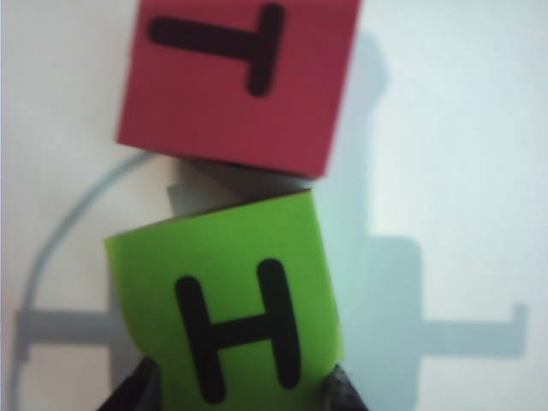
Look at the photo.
Estimate how far from the lens the spot at (389, 396) is. A rough figure will do.
Answer: The z-distance from the camera to the spot at (389, 396) is 14 centimeters.
How far is the spot at (122, 262) from where the picture was taken? A rough figure will do.
Answer: The distance between the lens and the spot at (122, 262) is 9 centimeters.
In this photo, does the spot at (96, 367) lie less than 30 centimeters from the point the shot was taken from? Reply YES or NO.
Answer: YES
Depth reading at the spot at (251, 369)? A rough figure will do.
Answer: The spot at (251, 369) lies at roughly 9 centimeters from the camera.
The spot at (521, 165) is how far from the camera? A rough figure will do.
Answer: The camera depth at the spot at (521, 165) is 14 centimeters.
Give me the range from the camera to the spot at (459, 366). A rough figure will do.
Answer: From the lens, the spot at (459, 366) is about 14 centimeters away.
